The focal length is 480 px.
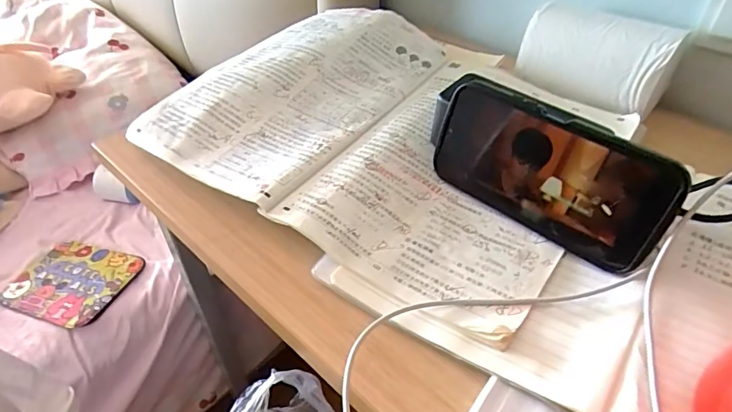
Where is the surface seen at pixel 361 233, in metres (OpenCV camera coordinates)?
(-0.004, 0.021, 0.356)

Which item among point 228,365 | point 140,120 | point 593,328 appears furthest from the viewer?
point 228,365

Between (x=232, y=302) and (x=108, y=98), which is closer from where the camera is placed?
(x=232, y=302)

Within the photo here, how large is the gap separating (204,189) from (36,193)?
0.61 metres

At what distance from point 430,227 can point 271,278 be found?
4.97 inches

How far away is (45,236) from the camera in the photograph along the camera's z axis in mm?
745

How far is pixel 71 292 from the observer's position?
63.8 centimetres

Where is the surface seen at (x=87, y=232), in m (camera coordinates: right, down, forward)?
(-0.450, 0.043, 0.746)

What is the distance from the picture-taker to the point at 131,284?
0.66 meters

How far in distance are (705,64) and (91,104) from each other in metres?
0.90

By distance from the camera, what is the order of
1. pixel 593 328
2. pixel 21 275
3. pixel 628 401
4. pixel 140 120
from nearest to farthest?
pixel 628 401 → pixel 593 328 → pixel 140 120 → pixel 21 275

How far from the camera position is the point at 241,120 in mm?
451

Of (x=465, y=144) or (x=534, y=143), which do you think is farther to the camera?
(x=465, y=144)

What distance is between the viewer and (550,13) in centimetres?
48.8

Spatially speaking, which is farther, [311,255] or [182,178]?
[182,178]

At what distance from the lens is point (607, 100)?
1.540 ft

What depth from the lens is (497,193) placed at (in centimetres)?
37.1

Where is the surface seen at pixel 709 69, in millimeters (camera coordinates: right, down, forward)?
(322, -127, 477)

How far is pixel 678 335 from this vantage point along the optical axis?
0.959ft

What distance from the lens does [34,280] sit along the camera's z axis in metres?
0.66

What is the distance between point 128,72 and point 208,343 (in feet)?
1.77

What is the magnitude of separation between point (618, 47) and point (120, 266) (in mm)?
670

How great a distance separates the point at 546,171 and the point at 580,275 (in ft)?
0.24
